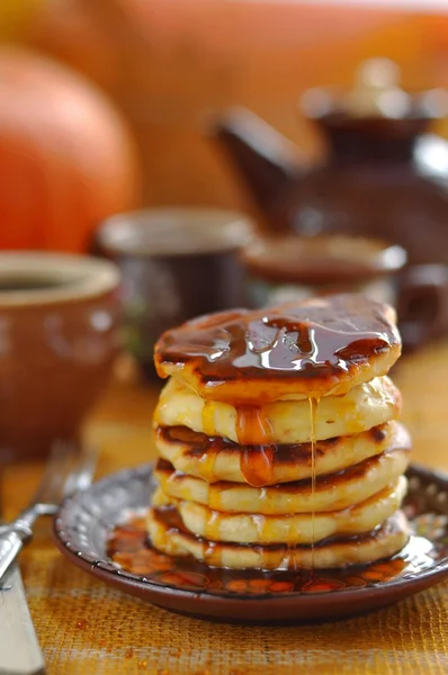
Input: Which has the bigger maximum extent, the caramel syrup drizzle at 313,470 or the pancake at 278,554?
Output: I think the pancake.
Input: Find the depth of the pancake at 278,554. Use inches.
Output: About 22.7 inches from the camera.
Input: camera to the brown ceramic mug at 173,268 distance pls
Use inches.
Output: I'd say 34.1 inches.
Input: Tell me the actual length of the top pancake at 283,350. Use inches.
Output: Probably 3.3 inches.
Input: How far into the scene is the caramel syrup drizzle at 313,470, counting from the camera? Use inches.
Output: Approximately 22.5 inches.
